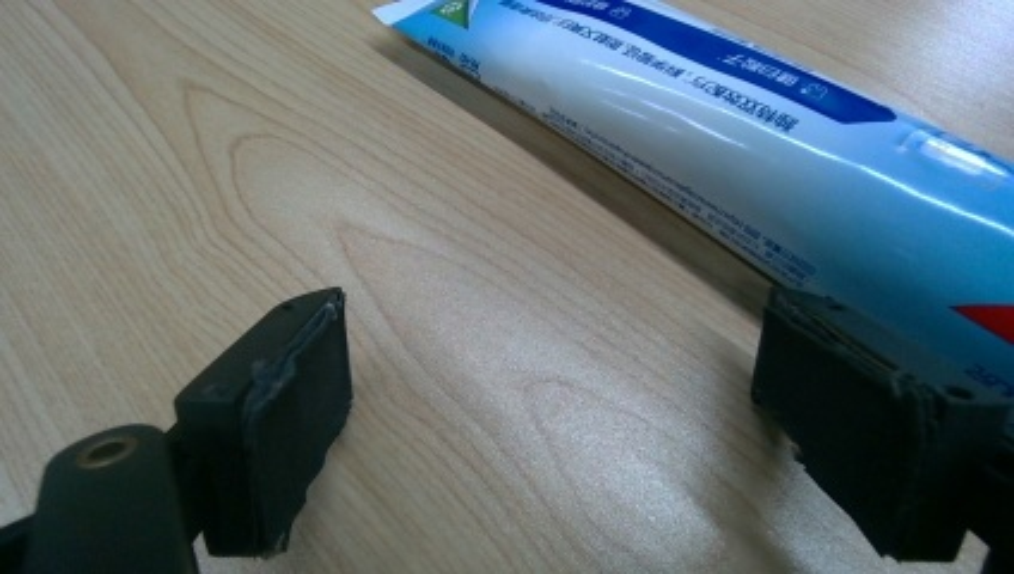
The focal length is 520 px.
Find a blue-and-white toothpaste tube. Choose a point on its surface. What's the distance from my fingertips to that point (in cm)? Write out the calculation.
Where the fingertips would meet: pixel (547, 317), depth ≈ 11.2 cm
Blue-and-white toothpaste tube: pixel (859, 204), depth ≈ 8.9 cm
Ahead = object depth − fingertip depth = 8.9 − 11.2 = -2.3 cm
Right of the fingertips ≈ 5.2 cm
Down from the fingertips ≈ -2.1 cm
Straight-line distance = √(ahead² + right² + down²) = √((-2.3)² + 5.2² + (-2.1)²) = 6.1 cm
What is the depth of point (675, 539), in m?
0.090
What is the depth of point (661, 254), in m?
0.118
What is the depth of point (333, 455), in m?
0.098
